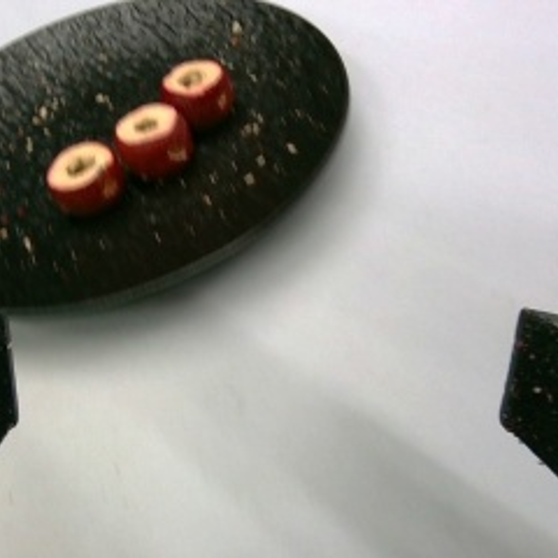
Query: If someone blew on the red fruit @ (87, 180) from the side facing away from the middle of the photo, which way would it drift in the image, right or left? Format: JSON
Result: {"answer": "right"}
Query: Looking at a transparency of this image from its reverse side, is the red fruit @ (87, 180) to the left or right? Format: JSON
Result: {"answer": "right"}
